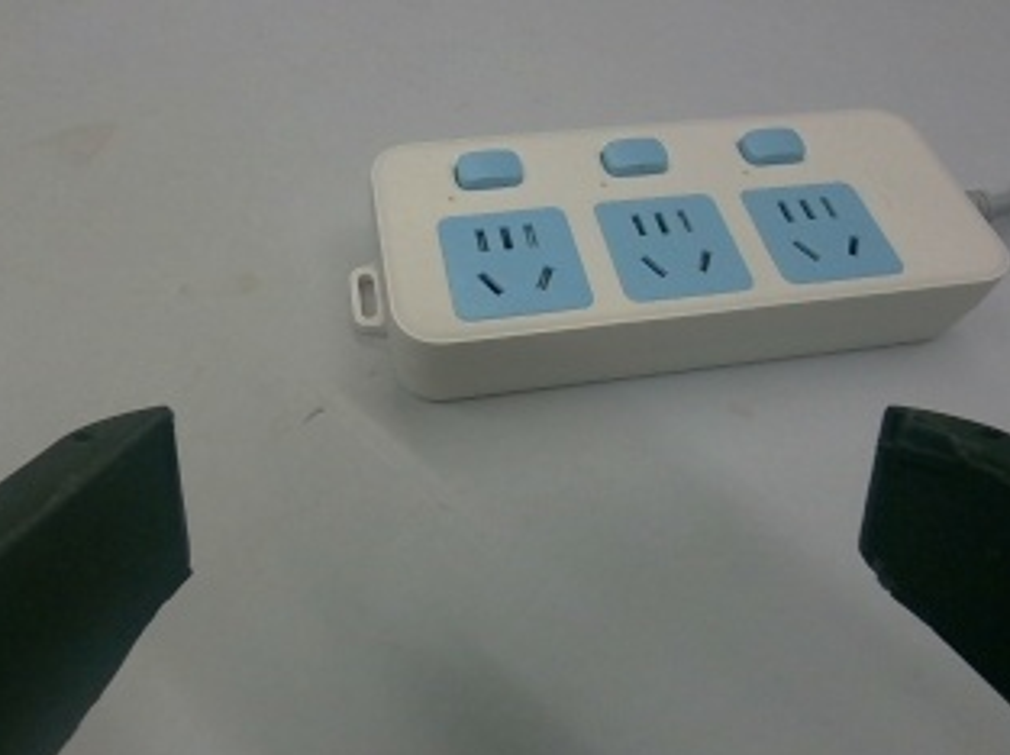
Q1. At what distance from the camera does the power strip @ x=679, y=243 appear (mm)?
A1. 181

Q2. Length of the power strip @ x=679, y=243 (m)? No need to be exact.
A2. 0.17

